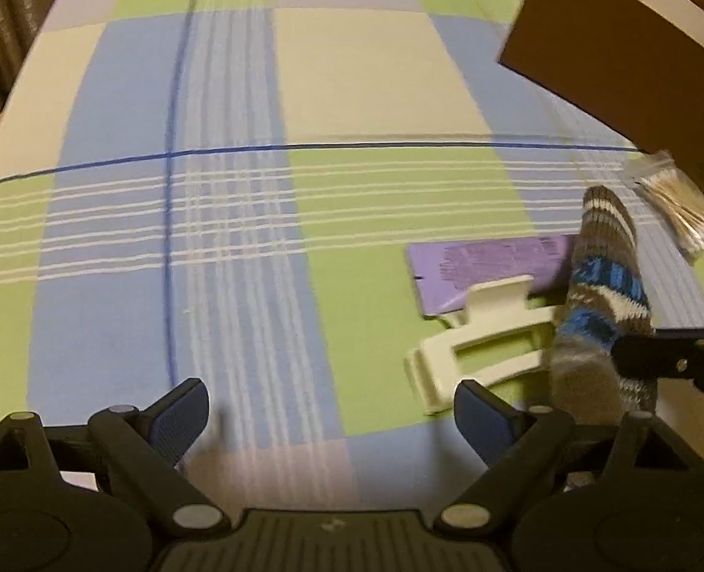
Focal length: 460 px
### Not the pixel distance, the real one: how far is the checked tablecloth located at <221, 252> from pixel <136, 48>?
204 mm

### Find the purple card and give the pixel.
<492, 265>

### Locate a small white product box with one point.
This photo doesn't show any small white product box.

